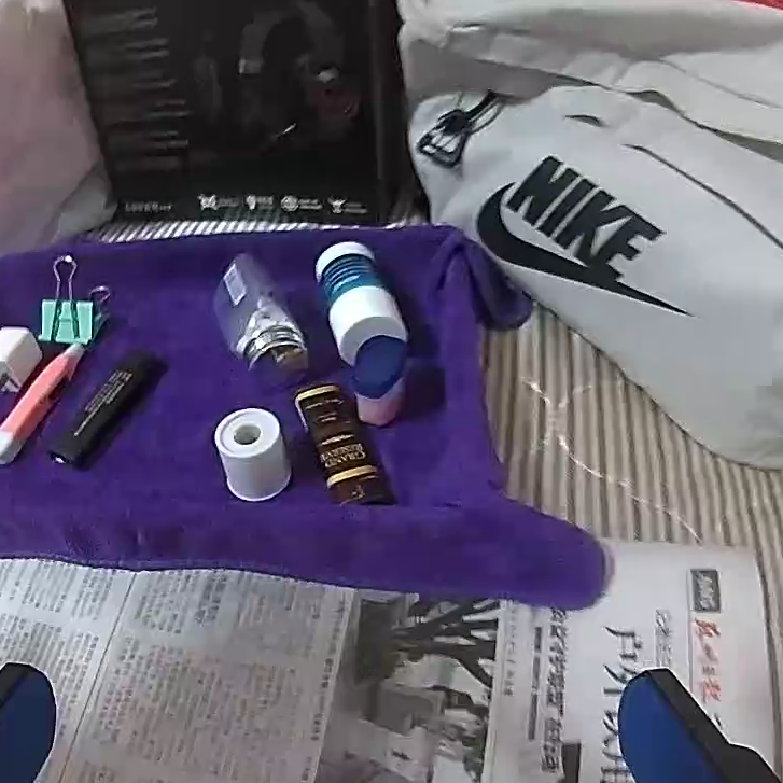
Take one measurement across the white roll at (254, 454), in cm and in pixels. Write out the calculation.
True size ≈ 2.7 cm
Endpoints: (222, 462), (285, 447)
Size in the image = √((285 - 222)² + (462 - 447)²) = 65 px
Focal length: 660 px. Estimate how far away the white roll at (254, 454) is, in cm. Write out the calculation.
Distance = focal length × true size / size in the image = 660 × 2.7 / 65 = 27.4 cm
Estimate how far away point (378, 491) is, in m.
0.283
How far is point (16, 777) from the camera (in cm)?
8.9
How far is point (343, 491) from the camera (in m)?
0.283
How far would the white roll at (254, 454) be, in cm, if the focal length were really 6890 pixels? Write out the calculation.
Distance = focal length × true size / size in the image = 6890 × 2.7 / 65 = 286.2 cm
